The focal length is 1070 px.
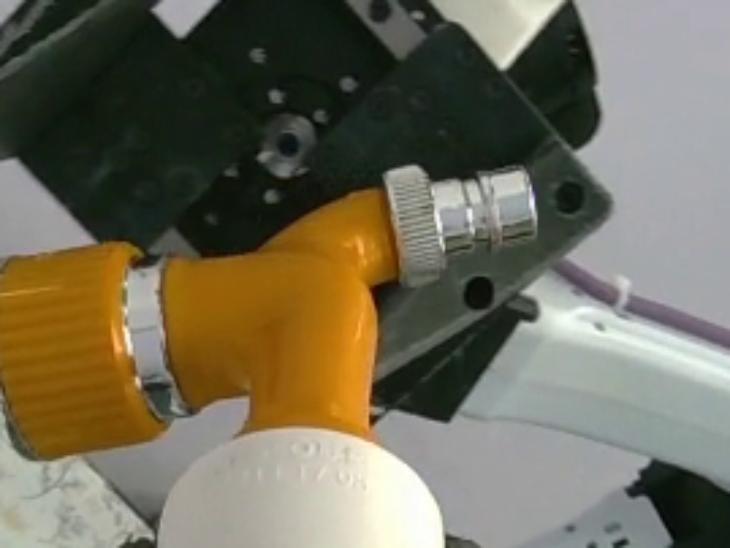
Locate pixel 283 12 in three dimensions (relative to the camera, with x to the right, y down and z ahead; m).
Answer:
(-0.021, -0.065, 0.276)

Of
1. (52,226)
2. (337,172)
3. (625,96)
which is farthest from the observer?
(52,226)

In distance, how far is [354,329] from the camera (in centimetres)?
16.8

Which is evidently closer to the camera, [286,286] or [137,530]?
[286,286]

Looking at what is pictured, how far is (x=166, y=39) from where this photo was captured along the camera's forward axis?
265 millimetres

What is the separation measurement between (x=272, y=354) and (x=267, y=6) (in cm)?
13.8

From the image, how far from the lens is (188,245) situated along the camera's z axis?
0.282 m

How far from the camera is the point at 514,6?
28.2 cm

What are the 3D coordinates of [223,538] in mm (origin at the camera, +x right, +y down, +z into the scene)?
(-16, 29, 114)

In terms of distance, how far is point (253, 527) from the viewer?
0.114 meters

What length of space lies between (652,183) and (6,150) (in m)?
0.579

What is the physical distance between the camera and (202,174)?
26.6 cm

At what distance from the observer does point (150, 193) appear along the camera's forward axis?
0.874 feet

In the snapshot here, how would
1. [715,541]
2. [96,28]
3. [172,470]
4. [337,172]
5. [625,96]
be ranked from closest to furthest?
[96,28]
[337,172]
[715,541]
[625,96]
[172,470]

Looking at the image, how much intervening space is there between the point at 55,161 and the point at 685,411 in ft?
0.965

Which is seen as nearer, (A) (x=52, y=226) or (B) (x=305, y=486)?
(B) (x=305, y=486)

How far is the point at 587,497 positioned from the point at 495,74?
26.12 inches

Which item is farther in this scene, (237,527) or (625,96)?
(625,96)

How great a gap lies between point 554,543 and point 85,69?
381 mm

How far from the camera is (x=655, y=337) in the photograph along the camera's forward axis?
438mm

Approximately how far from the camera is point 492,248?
246 mm

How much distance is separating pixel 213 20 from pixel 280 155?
0.122ft

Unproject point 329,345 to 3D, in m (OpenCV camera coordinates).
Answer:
(-0.005, 0.011, 0.161)
